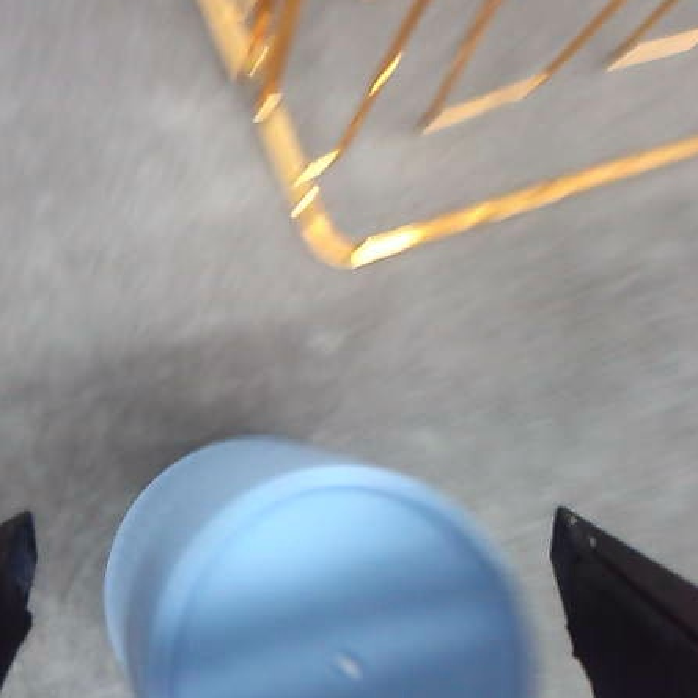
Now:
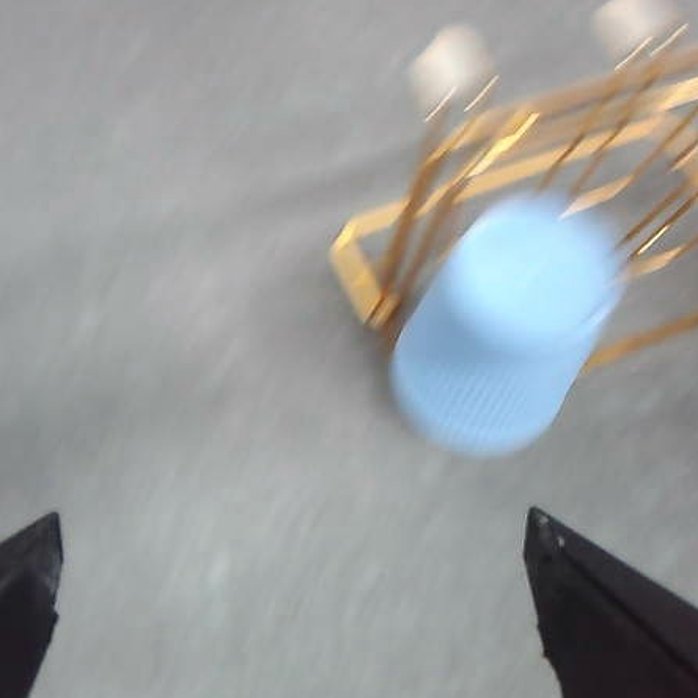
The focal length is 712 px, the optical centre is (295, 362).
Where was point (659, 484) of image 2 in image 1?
[670, 392]
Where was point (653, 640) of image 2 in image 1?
on the gripper
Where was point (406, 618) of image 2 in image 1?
hidden
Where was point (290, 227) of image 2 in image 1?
out of view
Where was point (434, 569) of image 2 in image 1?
hidden
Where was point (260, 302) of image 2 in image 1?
[39, 55]
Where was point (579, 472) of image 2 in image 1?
[554, 369]
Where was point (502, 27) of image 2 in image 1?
out of view
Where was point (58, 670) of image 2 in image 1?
out of view
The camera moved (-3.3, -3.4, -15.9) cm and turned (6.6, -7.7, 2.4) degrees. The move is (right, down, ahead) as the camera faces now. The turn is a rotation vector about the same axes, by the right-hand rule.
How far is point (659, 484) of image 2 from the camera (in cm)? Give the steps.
Same point in image 1: (670, 392)
Lens distortion: small
Without the rotation = (670, 392) rotated by (-6.6, 7.7, -2.4) degrees = (810, 462)
Parallax in x = 810 − 659 = 151 px
Pixels from centre = 810 − 295 = 515 px
Depth = (focal length × move right − pixels from centre × move ahead) / parallax = (712 × (-3.3) − 515 × (-15.9)) / 151 = (-2349.6 − (-8188.5)) / 151 = 5838.9 / 151 = 38.7 cm
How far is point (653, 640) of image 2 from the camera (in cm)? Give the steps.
Same point in image 1: it moves with the camera, so can't triangulate
Depth by eye ≈ 8.7 cm
